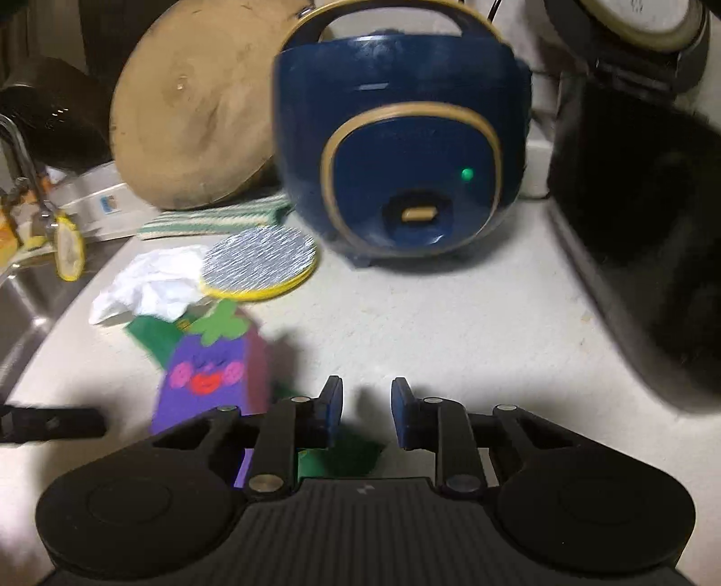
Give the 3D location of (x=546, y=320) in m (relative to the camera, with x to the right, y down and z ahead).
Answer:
(0.130, 0.011, 0.218)

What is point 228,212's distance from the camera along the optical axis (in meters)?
0.379

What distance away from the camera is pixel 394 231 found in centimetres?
21.5

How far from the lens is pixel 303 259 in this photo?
0.924 feet

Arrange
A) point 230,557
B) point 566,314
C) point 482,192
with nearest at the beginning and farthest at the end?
point 230,557, point 482,192, point 566,314

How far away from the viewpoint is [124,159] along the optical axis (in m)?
0.393

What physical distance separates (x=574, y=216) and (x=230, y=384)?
26.5cm

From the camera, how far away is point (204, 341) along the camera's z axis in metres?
0.167

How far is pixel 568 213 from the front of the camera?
23.4cm

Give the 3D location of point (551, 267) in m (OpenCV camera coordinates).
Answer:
(0.163, -0.034, 0.263)

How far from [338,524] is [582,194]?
0.266m

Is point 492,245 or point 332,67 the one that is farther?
point 492,245

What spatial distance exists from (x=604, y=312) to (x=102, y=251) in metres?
0.686

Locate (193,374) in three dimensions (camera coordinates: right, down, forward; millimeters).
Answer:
(-89, 35, 155)

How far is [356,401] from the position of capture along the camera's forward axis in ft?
0.616

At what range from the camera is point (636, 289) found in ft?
0.492

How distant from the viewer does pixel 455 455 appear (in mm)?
67

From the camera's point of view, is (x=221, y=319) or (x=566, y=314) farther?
(x=566, y=314)

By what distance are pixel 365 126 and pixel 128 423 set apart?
9.70 inches

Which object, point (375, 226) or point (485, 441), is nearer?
point (485, 441)

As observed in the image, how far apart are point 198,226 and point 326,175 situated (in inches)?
9.70

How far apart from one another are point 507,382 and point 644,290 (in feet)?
0.334

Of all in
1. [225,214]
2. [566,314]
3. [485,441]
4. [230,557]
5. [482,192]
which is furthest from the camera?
[225,214]
